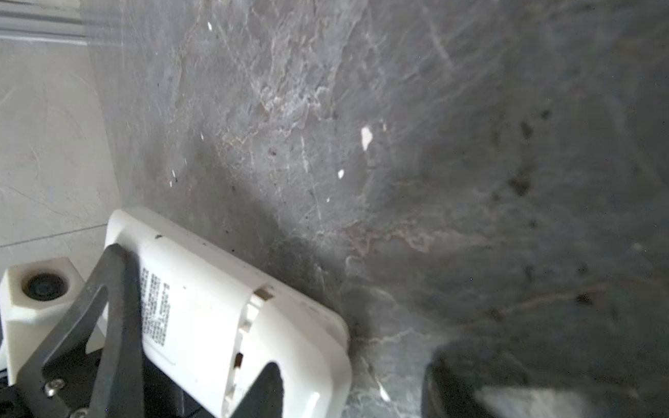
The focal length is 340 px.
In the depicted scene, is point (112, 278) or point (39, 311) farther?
point (39, 311)

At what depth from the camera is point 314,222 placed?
0.13m

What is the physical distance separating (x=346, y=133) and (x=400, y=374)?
0.07 m

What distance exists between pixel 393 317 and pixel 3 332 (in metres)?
0.23

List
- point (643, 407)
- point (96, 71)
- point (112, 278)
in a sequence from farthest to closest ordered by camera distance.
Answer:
point (96, 71) > point (112, 278) > point (643, 407)

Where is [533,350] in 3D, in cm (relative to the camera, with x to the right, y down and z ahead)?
(4.3, 2.8, 7.3)

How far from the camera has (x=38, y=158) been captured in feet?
1.64

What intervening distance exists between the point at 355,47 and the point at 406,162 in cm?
3.5

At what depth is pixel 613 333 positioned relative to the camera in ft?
0.20

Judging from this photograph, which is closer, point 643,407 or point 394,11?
point 643,407

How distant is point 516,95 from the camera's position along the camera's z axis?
0.06m

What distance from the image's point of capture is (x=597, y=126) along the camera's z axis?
5.5 centimetres

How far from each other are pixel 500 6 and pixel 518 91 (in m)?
0.02

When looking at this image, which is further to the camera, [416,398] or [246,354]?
[246,354]

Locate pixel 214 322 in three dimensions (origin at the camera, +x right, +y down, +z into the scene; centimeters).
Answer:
(-4.4, 3.8, 13.3)

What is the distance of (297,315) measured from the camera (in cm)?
11.9

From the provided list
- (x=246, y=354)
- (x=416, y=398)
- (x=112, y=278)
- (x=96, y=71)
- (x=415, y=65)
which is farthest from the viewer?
(x=96, y=71)

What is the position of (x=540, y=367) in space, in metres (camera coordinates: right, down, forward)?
(0.044, 0.031, 0.072)

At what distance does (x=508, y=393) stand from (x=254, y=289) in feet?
0.28

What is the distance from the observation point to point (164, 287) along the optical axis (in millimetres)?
147

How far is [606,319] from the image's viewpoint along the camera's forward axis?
0.200 feet

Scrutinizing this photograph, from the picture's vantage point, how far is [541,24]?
0.191 ft

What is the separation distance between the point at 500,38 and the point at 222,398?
139 mm
